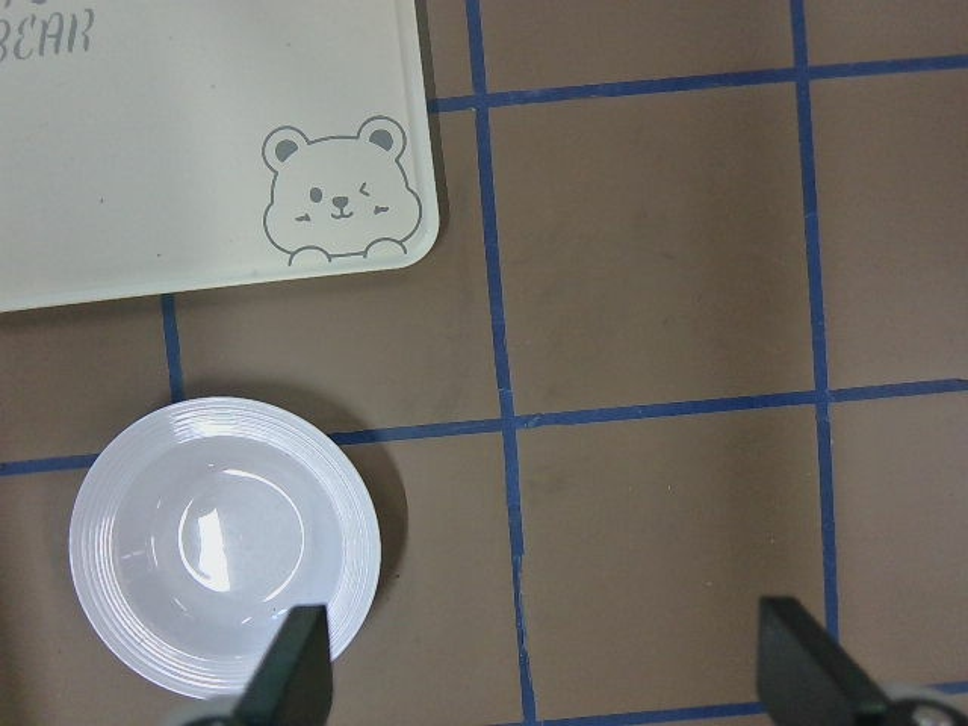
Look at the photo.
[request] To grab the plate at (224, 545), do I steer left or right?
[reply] left
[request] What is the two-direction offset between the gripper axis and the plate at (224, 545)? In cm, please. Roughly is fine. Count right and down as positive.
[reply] -21, 12
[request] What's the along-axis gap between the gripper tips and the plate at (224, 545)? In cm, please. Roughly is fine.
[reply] 36
